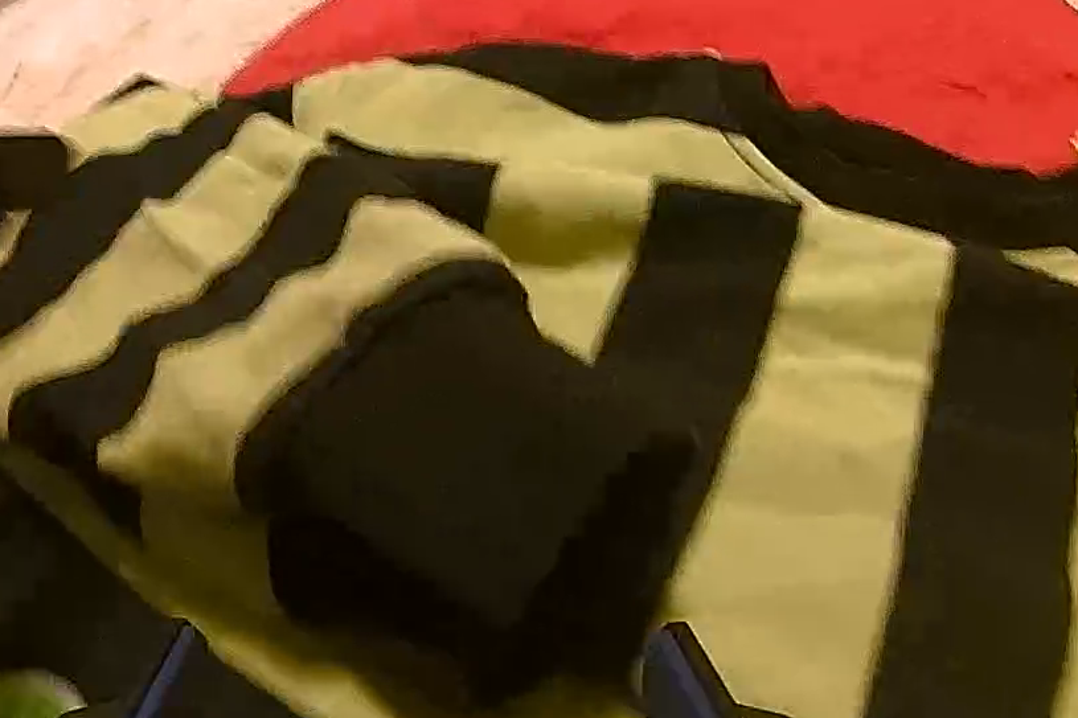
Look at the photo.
the black cuff, width
Measure in cm. Tell me briefly.
Maybe 7.9 centimeters.

